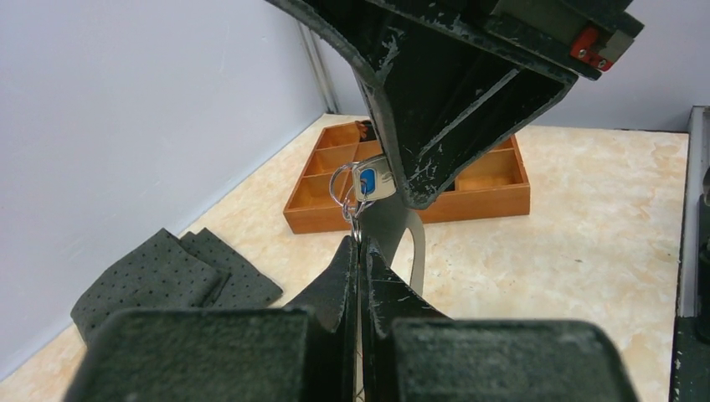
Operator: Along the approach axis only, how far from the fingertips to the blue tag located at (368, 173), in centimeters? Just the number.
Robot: 2.4
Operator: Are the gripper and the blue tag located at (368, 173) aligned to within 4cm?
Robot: yes
